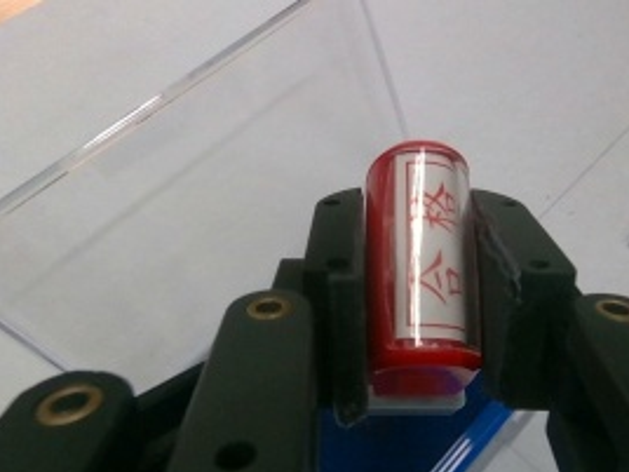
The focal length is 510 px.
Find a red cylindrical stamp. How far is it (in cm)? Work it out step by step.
Position in the image: (418, 245)
Edges: (415, 141), (426, 397)
Span in the image = √((426 − 415)² + (397 − 141)²) = 256 px
Actual span ≈ 5.3 cm
Distance from the camera = focal length × actual span ÷ span in the image = 510 × 5.3 ÷ 256 = 10.6 cm
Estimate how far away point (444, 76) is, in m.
0.255
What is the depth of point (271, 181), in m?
0.229
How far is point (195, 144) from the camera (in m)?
0.240
